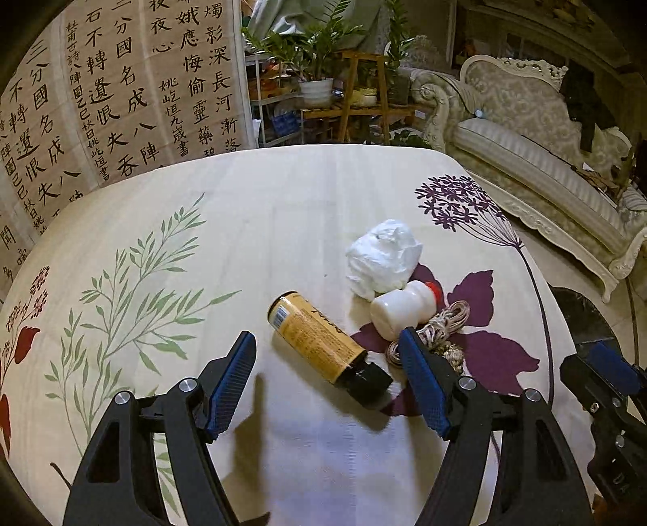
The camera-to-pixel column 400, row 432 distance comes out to 10.1cm.
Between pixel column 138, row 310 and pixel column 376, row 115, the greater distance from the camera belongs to pixel column 376, row 115.
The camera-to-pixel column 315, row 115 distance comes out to 91.1cm.
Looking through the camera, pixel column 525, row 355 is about 11.9cm away.
